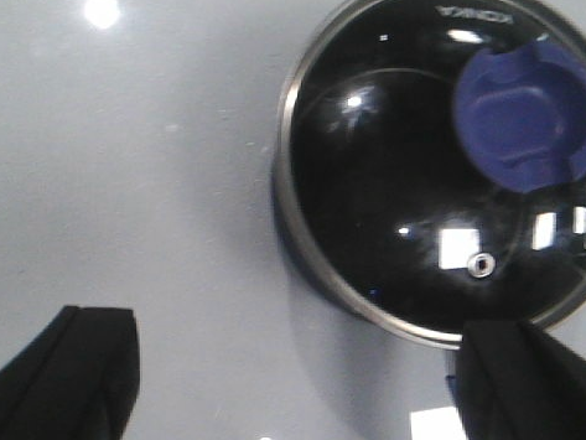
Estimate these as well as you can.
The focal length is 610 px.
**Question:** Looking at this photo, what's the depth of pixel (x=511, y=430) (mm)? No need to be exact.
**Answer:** 86 mm.

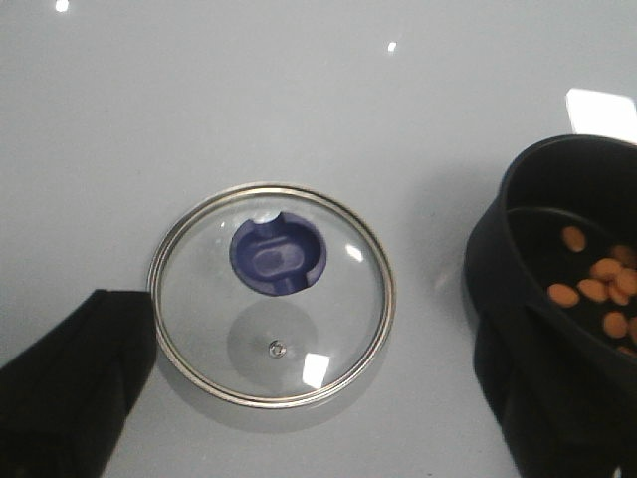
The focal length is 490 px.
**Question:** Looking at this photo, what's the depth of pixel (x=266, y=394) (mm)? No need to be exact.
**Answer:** 313 mm.

